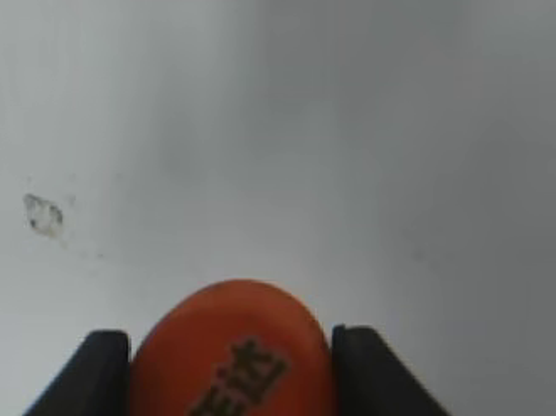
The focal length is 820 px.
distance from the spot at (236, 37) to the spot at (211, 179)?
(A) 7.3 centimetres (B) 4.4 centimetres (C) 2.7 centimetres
(C) 2.7 centimetres
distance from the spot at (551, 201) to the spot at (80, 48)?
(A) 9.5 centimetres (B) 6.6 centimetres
(A) 9.5 centimetres
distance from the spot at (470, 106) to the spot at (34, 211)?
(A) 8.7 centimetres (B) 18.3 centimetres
(A) 8.7 centimetres
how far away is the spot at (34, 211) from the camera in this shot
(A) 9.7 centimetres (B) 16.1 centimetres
(B) 16.1 centimetres
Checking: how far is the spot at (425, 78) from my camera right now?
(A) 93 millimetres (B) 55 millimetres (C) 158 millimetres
(C) 158 millimetres
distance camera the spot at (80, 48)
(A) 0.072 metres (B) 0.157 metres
(B) 0.157 metres
